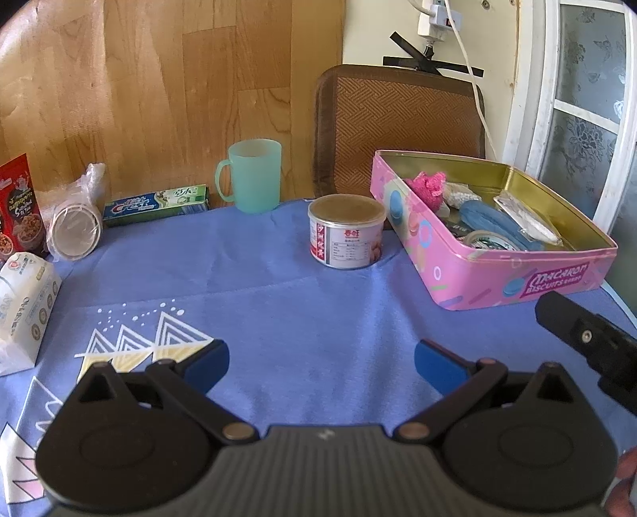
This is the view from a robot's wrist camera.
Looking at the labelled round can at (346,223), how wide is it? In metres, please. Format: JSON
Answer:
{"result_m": 0.075}
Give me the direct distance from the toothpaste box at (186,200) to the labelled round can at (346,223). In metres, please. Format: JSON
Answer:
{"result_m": 0.286}
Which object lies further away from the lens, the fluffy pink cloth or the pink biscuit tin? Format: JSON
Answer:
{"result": "fluffy pink cloth"}
